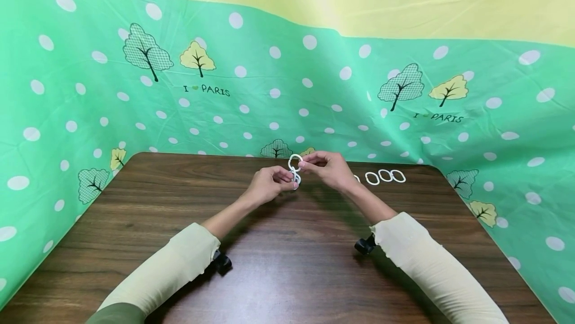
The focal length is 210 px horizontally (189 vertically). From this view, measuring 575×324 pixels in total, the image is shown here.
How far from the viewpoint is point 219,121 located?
58.9 centimetres

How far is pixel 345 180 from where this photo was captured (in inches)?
16.91

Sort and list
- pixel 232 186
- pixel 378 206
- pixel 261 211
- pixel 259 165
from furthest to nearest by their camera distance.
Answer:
1. pixel 259 165
2. pixel 232 186
3. pixel 261 211
4. pixel 378 206

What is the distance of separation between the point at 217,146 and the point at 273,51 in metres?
0.355

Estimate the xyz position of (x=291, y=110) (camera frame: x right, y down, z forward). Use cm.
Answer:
(3.1, -15.2, 55.2)

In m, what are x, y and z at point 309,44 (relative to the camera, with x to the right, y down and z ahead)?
(0.052, -0.233, 0.371)

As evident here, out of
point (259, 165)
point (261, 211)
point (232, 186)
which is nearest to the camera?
point (261, 211)

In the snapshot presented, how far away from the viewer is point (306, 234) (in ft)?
1.630

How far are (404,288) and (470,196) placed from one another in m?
0.350

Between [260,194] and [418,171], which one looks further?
[418,171]

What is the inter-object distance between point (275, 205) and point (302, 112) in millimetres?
281

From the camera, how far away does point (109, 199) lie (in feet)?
1.803

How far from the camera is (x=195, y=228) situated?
0.378 m

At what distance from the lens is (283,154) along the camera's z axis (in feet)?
2.228

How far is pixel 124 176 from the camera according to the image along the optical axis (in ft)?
1.997

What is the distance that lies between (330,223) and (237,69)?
45.8 centimetres

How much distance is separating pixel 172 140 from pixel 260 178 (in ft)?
1.163

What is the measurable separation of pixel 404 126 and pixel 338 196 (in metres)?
0.284

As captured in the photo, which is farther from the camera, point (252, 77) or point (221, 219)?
point (252, 77)

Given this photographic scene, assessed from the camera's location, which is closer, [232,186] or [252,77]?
[252,77]

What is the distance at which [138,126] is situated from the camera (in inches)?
23.90

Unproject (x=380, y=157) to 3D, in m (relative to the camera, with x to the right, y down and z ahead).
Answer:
(0.322, -0.020, 0.669)

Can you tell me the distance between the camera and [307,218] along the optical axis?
1.737 feet
